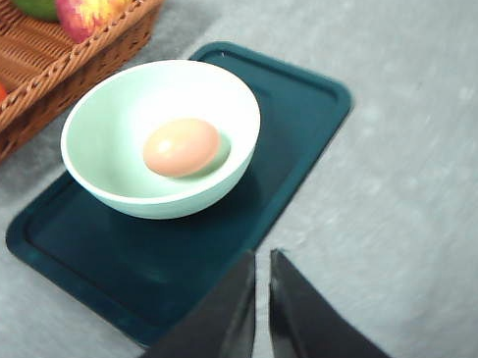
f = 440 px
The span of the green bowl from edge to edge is 13.1 cm.
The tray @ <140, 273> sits 30.0 cm from the camera.
